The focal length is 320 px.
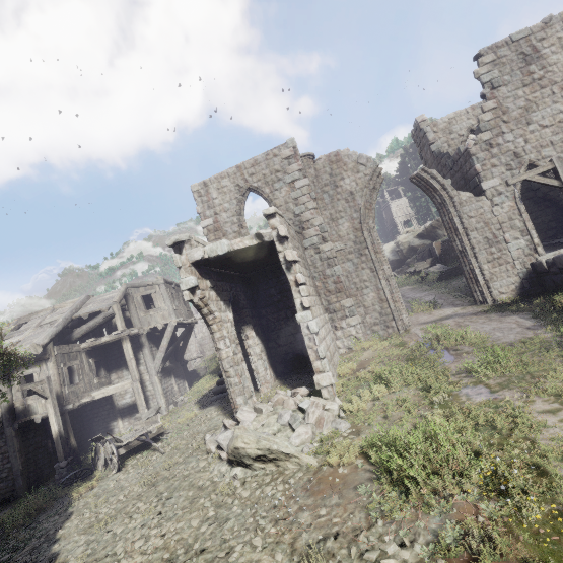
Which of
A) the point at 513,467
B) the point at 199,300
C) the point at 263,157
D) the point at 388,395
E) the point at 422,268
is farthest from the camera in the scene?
the point at 422,268

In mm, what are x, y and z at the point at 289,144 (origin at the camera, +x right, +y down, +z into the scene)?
(391, -6827, 16259)

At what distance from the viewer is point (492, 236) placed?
14.6 metres

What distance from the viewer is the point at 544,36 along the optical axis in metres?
14.6

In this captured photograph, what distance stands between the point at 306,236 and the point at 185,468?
35.3 feet

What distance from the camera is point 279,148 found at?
16.4m

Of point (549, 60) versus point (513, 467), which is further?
point (549, 60)

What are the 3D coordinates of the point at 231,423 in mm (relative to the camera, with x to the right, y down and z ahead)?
(-1611, 4580, 10393)

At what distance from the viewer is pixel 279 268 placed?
16.1 metres

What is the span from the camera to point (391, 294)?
15161mm

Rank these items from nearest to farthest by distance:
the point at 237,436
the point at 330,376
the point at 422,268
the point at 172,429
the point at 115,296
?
the point at 237,436 → the point at 330,376 → the point at 172,429 → the point at 115,296 → the point at 422,268

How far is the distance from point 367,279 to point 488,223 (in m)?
5.71

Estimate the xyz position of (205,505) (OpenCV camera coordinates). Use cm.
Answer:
(-163, 480, 687)

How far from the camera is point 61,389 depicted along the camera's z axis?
1507 centimetres

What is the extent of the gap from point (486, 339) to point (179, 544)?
10089mm

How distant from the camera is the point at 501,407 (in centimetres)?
640

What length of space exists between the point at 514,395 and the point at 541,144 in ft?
42.1

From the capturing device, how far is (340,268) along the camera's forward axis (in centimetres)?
1540

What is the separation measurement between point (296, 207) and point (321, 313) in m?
5.64

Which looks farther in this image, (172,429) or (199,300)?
(172,429)

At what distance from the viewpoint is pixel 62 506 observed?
10.2 m

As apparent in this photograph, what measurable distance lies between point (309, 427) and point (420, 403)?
2818 millimetres
